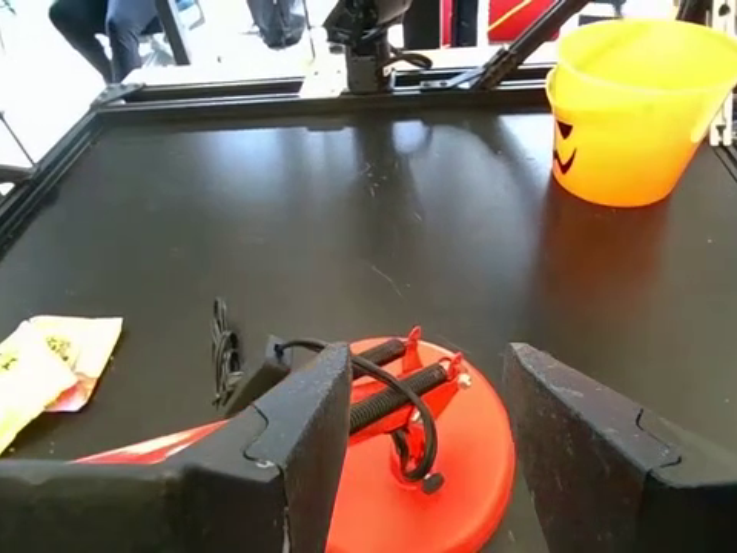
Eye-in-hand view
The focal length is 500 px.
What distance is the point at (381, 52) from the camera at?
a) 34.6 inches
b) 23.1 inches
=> b) 23.1 inches
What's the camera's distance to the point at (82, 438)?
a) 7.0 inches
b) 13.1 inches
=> b) 13.1 inches
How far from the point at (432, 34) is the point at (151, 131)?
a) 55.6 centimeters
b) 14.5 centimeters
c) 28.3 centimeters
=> a) 55.6 centimeters
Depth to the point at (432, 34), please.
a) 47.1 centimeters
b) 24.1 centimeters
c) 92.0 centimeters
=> c) 92.0 centimeters
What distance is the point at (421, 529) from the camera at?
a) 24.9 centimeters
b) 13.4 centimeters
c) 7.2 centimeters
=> a) 24.9 centimeters
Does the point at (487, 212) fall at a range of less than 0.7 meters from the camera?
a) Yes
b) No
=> a) Yes
